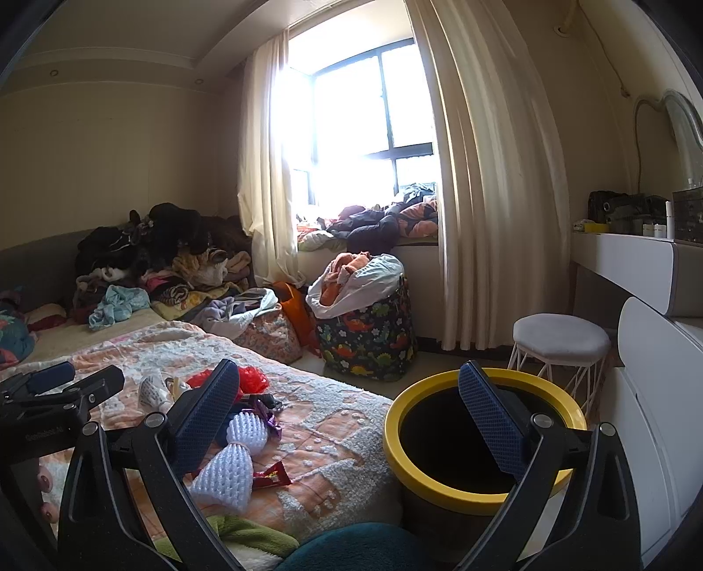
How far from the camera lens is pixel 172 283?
1507 mm

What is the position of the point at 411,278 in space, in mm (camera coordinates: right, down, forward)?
(348, -56, 1487)

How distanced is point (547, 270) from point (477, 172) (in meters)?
0.558

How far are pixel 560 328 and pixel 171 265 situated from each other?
2032 mm

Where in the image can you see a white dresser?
(659, 395)

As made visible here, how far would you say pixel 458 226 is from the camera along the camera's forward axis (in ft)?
3.840

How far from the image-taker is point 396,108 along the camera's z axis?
1.973m

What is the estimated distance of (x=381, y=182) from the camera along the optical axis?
2224 mm

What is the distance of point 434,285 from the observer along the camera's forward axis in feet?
4.614

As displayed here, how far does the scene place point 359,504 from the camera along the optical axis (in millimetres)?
229

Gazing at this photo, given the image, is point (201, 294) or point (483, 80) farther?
point (201, 294)

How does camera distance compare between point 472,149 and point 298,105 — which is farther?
point 298,105

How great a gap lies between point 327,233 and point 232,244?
709 millimetres

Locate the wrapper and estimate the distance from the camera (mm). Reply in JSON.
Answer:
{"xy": [273, 475], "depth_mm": 228}

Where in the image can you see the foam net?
(231, 468)

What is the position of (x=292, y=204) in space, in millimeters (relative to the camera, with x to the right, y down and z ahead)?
(-397, -588, 1793)

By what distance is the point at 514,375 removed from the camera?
14.00 inches

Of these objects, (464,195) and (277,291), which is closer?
(464,195)

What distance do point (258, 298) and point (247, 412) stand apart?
133.4 centimetres

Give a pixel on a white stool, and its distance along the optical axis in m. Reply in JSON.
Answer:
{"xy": [560, 341], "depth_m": 0.579}

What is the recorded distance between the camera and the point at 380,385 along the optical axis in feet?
4.147
